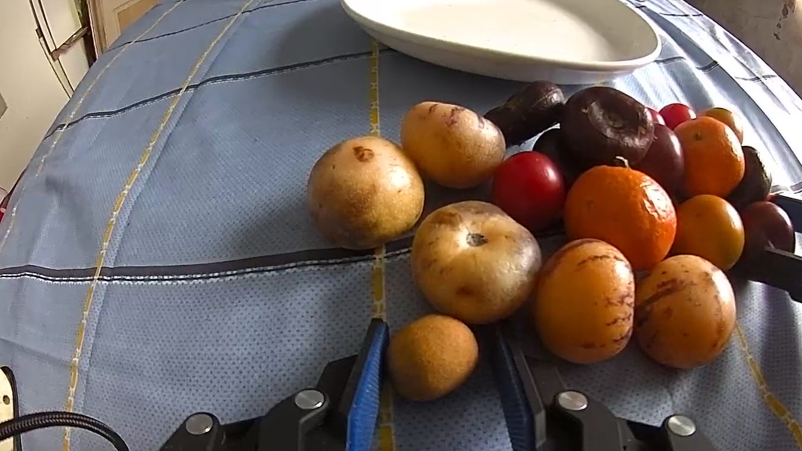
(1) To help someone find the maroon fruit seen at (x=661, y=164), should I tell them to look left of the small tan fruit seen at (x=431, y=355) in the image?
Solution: no
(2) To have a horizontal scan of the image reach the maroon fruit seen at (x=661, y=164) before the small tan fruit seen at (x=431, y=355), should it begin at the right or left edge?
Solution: right
